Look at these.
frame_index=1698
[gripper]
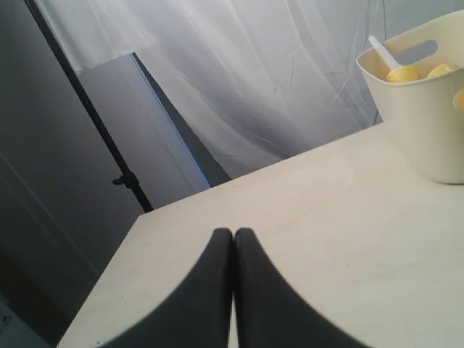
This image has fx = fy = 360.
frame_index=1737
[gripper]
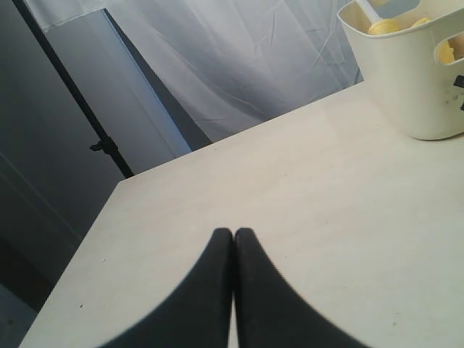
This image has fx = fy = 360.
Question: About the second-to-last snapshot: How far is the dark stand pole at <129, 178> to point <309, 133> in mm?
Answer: Approximately 448mm

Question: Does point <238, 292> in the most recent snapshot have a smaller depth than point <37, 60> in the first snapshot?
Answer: Yes

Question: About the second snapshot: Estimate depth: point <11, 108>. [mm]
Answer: Approximately 1135mm

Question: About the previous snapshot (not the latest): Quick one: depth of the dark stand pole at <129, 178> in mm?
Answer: Approximately 861mm

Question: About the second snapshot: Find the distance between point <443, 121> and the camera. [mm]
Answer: Approximately 402mm

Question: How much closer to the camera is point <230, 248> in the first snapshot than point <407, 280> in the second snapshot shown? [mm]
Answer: 201mm

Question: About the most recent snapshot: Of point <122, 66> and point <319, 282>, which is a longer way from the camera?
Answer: Point <122, 66>

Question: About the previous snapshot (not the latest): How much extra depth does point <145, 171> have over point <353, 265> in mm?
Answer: Approximately 720mm

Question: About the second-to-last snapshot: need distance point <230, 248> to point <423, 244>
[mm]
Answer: Approximately 343mm

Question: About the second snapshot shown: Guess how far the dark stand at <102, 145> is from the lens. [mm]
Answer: Approximately 839mm

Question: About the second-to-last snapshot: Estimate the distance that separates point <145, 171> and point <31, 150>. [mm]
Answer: Approximately 417mm

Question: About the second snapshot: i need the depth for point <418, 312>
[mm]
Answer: Approximately 276mm

